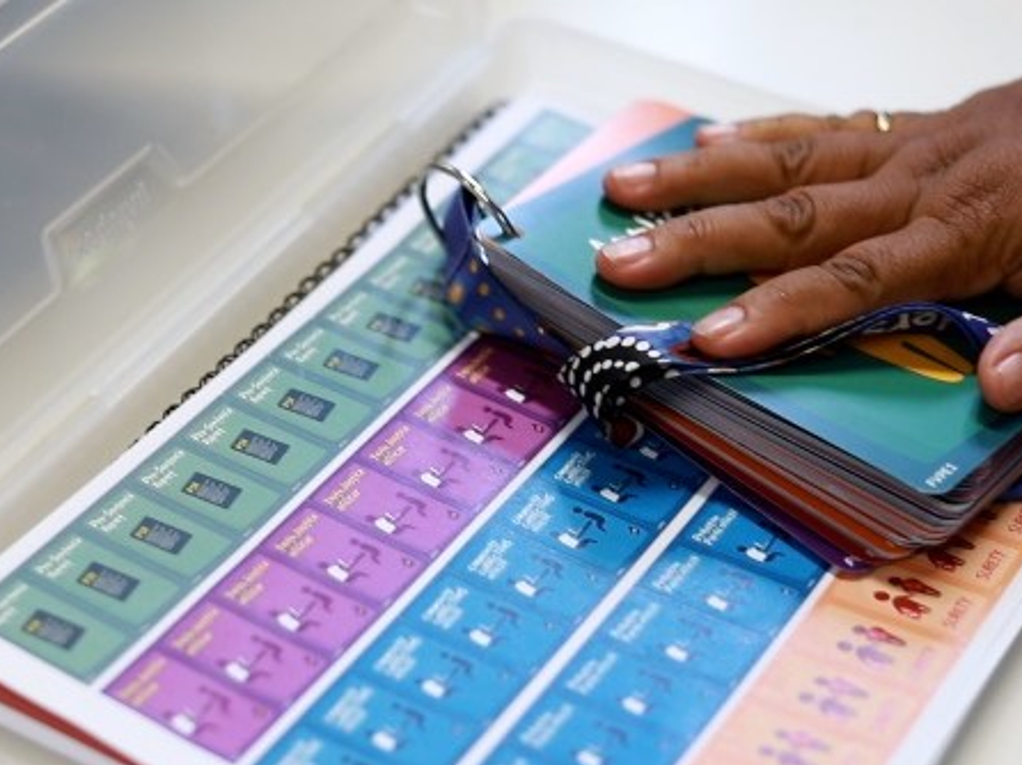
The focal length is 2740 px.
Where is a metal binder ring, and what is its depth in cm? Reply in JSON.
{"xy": [468, 188], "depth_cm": 66.1}
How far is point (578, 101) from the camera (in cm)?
75.8
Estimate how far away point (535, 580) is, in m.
0.597
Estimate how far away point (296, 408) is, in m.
0.642
